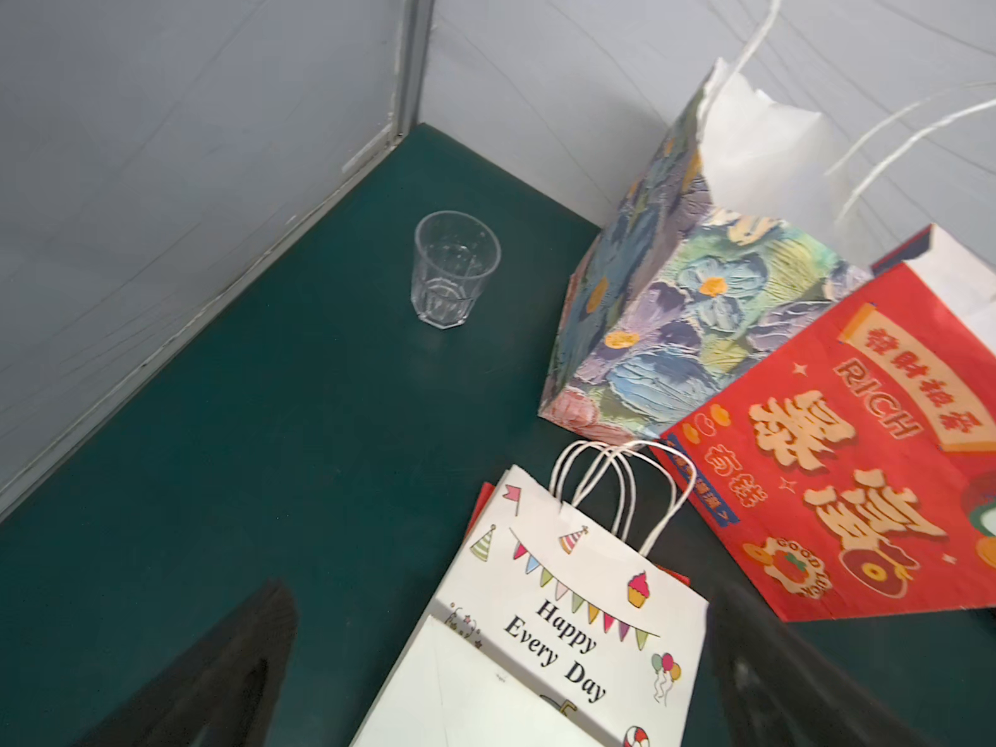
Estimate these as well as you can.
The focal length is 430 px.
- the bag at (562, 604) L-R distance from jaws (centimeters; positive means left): -5.1
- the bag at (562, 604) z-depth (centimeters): 33.7
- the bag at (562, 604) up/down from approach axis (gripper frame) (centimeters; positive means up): -22.2
